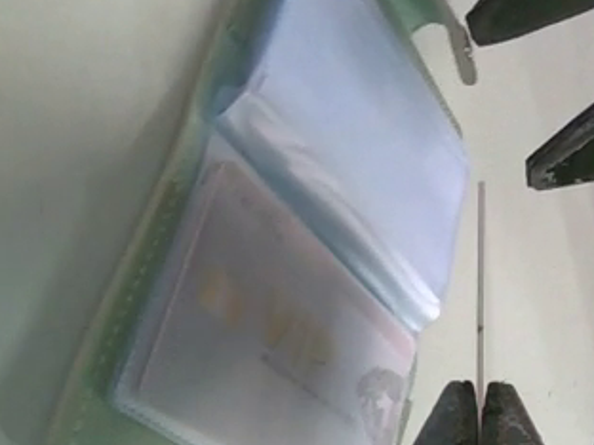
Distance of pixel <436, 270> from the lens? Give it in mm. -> 238
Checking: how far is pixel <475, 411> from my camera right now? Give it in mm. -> 122
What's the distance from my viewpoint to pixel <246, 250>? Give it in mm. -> 178
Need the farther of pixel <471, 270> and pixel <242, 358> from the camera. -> pixel <471, 270>
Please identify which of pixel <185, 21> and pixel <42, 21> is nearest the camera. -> pixel <42, 21>
